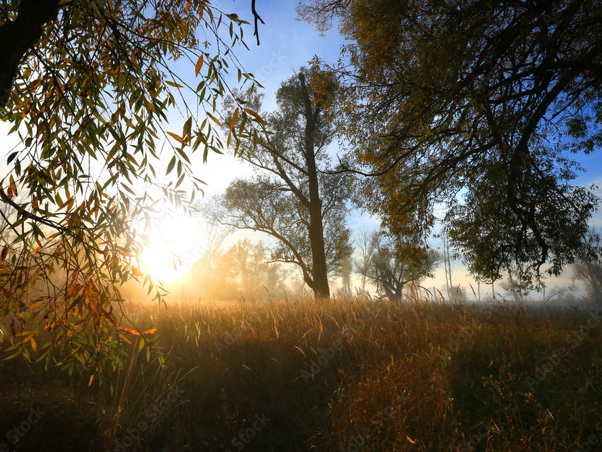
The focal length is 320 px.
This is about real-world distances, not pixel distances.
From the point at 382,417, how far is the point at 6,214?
3.86 m

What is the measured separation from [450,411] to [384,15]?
7.85 metres

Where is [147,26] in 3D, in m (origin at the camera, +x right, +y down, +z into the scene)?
(-1.60, -2.09, 3.25)

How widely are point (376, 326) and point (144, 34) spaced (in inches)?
209

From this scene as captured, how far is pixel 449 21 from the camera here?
278 inches

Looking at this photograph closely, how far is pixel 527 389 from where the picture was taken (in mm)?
4038

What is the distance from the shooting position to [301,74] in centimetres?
1591

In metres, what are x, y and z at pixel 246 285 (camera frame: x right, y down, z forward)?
(-9.70, 10.58, 56.07)

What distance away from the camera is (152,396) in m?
4.26

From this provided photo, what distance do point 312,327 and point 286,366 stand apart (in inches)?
41.8

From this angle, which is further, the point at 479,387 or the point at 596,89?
the point at 596,89

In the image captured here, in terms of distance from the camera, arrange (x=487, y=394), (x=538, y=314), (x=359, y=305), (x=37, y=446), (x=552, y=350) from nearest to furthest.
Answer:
(x=37, y=446), (x=487, y=394), (x=552, y=350), (x=359, y=305), (x=538, y=314)

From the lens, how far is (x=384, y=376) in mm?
3743

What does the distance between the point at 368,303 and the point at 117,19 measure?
19.8ft

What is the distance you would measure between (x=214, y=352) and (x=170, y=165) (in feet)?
14.1

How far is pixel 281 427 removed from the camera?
398cm

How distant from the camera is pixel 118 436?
3.43 meters

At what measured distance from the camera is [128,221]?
2495mm

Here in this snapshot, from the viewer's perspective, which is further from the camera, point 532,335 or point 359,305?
point 359,305

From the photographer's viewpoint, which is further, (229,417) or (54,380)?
(54,380)

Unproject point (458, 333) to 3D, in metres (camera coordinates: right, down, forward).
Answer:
(2.56, 1.75, 5.31)

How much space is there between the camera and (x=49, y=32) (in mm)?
2594

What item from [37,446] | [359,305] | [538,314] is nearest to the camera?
[37,446]
